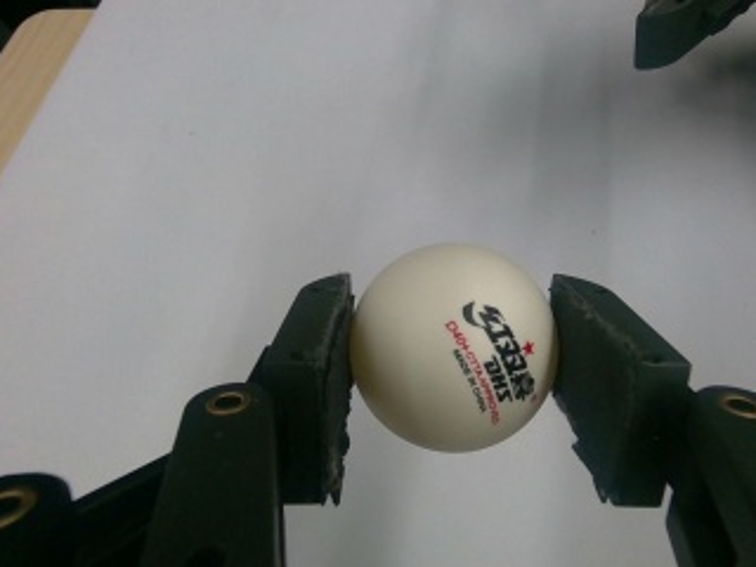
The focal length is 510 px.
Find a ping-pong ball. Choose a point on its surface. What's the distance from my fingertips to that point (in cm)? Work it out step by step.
Where the fingertips would meet: pixel (453, 312), depth ≈ 11.2 cm
Ping-pong ball: pixel (452, 327), depth ≈ 7.4 cm
Ahead = object depth - fingertip depth = 7.4 - 11.2 = -3.8 cm
Right of the fingertips ≈ -0.4 cm
Down from the fingertips ≈ 0.0 cm
Total distance = sqrt(ahead^2 + right^2 + down^2) = sqrt((-3.8)^2 + (-0.4)^2 + 0.0^2) = 3.8 cm
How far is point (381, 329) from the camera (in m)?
0.079
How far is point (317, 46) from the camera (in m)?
0.353
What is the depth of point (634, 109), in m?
0.299
